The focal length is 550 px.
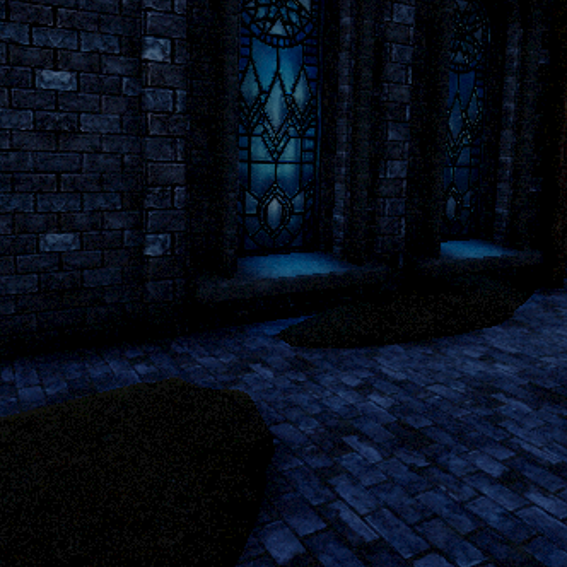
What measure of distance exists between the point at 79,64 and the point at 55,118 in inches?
22.0

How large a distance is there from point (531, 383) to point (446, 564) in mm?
2571

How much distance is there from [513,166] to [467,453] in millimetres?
5567

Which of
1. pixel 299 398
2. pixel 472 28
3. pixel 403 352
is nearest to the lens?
pixel 299 398

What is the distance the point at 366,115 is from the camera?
20.5 ft

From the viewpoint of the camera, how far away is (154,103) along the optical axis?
5.28m

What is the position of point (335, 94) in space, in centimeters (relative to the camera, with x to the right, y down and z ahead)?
(66, -241, 664)

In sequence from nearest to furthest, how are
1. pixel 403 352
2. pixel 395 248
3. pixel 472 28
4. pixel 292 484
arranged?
pixel 292 484, pixel 403 352, pixel 395 248, pixel 472 28

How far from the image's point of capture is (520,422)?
4174 mm

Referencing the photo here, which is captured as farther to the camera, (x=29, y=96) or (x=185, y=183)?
(x=185, y=183)

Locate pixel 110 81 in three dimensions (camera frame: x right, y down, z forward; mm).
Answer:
(-1665, -1968, 5100)

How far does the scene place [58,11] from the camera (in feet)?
15.6

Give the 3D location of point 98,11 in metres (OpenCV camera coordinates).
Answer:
(-1.74, -2.57, 4.90)

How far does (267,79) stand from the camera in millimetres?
6271

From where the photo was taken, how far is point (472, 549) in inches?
113

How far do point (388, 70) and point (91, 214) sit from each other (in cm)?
393

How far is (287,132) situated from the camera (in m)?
6.55

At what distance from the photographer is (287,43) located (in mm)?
6296

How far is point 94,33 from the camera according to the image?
493 cm

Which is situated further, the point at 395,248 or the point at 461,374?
the point at 395,248

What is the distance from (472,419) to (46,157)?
14.0 ft

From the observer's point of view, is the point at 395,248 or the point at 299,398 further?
the point at 395,248

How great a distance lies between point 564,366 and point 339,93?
388 centimetres
